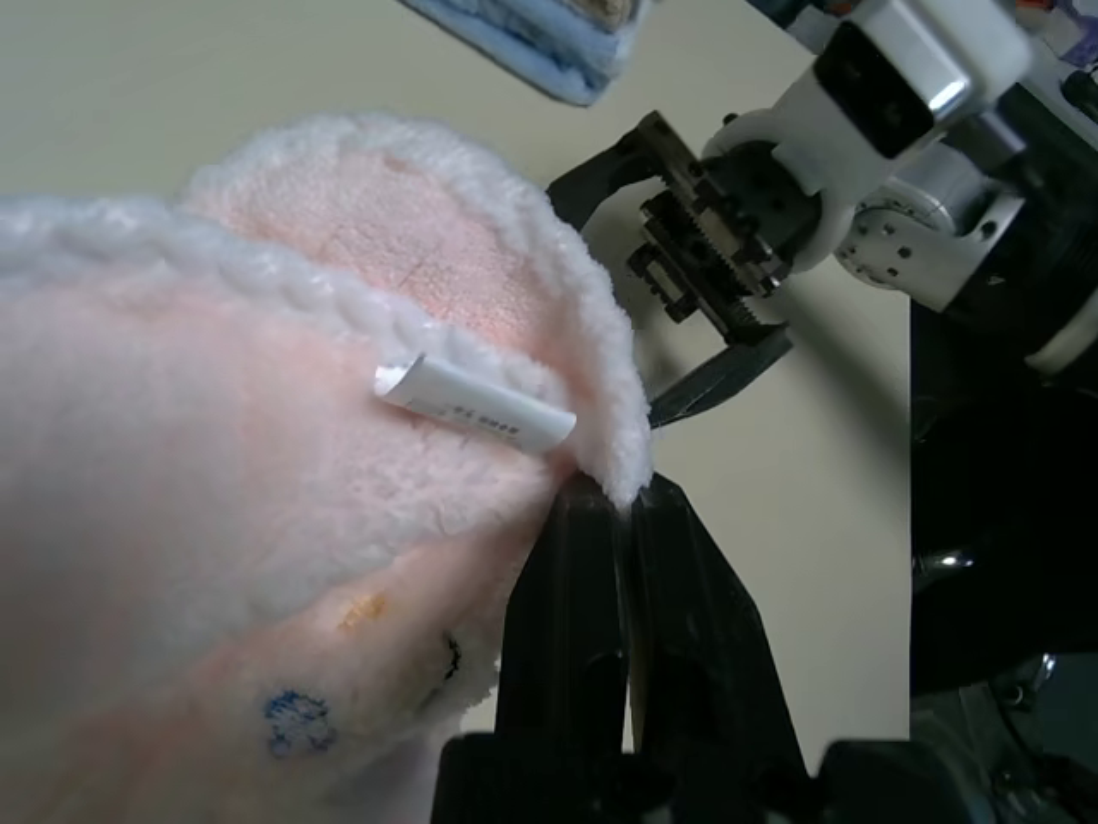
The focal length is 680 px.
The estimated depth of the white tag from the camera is 11.0 cm.
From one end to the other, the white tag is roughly 3.4 cm.
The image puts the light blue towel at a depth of 35.9 cm.
